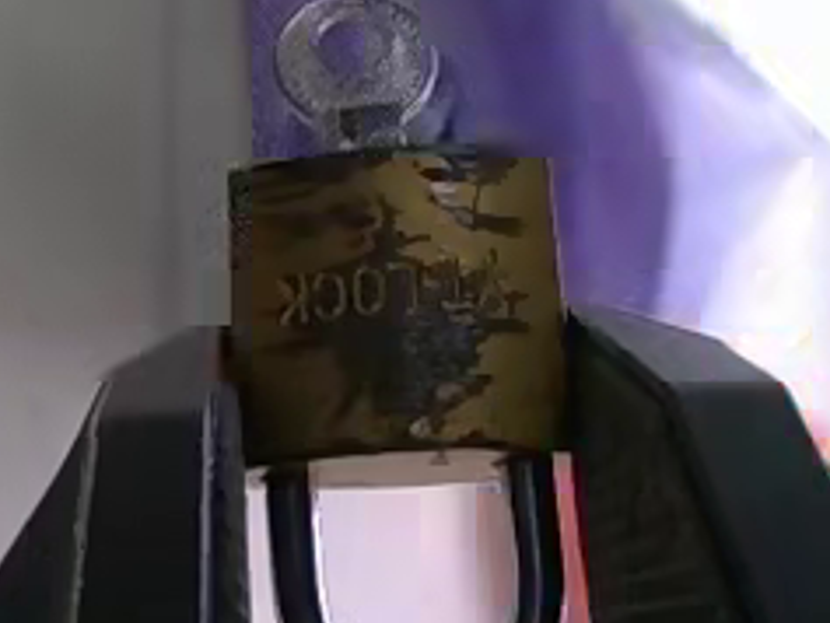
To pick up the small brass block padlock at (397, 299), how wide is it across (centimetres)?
around 2.3 cm
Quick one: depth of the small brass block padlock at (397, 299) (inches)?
around 3.8 in
